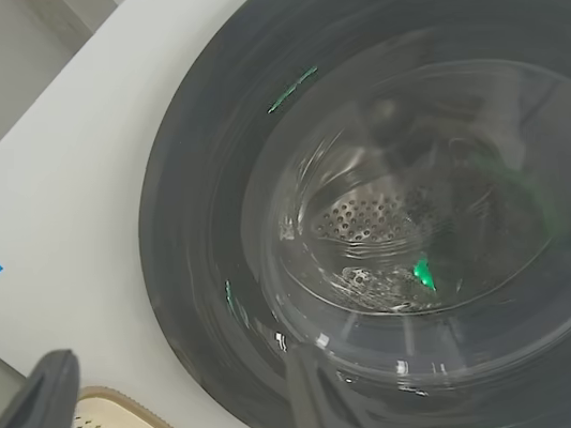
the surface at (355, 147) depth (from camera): 43.5 centimeters
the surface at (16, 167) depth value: 40.0 centimeters
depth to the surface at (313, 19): 33.6 centimeters
